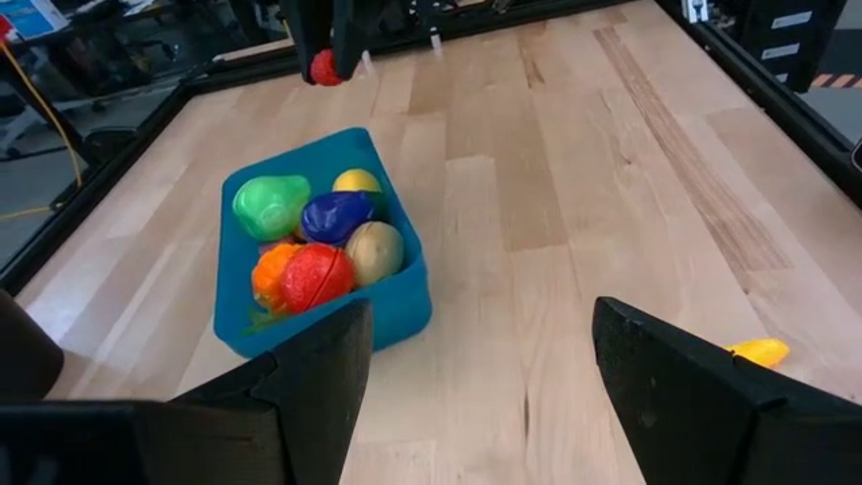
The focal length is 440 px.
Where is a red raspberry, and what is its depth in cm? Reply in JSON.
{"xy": [325, 76], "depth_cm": 28.4}
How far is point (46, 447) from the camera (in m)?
0.035
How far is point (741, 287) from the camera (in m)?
0.257
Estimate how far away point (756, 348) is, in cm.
21.8
